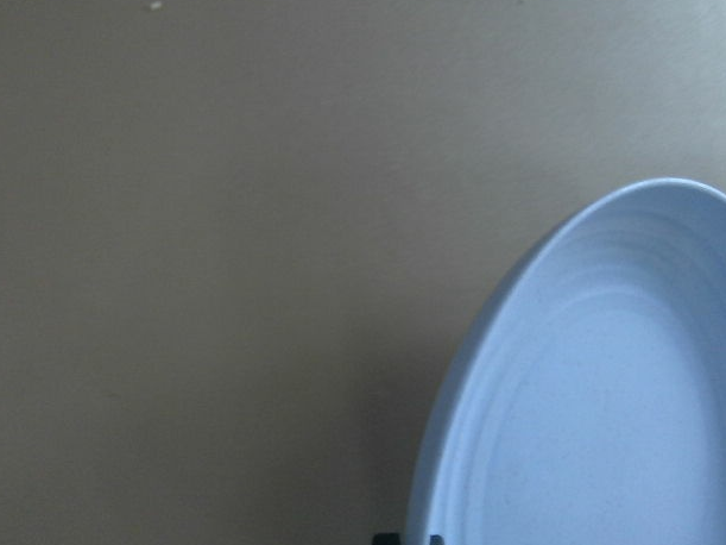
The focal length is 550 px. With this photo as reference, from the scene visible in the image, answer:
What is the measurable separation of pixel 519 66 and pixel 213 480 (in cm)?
23.1

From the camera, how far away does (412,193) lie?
247 millimetres

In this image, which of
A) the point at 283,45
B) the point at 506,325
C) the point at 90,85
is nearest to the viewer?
the point at 506,325

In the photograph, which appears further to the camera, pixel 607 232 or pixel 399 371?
pixel 399 371

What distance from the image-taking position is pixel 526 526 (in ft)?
0.597

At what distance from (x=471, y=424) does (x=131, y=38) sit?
0.175 m

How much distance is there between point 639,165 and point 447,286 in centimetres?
14.0

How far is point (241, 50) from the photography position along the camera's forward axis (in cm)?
21.2

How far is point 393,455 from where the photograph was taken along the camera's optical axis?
0.816 ft

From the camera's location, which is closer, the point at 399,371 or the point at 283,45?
the point at 283,45

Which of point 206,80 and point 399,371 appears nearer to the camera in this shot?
point 206,80

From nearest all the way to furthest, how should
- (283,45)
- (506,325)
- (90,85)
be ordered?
1. (506,325)
2. (90,85)
3. (283,45)

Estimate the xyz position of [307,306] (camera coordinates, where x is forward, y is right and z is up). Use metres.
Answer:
(0.229, -0.023, -0.014)

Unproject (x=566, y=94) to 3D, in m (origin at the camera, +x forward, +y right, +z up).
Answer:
(0.280, 0.104, 0.091)

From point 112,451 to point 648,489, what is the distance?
0.199 m

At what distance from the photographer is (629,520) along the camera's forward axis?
0.203 meters

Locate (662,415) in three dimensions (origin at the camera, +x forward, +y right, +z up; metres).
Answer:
(0.211, 0.115, -0.055)

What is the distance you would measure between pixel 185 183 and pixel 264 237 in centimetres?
3.5

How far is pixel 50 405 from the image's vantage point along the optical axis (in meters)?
0.191

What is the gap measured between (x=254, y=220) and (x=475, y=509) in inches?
5.14

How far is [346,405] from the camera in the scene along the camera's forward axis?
0.782ft

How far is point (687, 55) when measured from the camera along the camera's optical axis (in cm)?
31.6

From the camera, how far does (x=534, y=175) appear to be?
276 mm
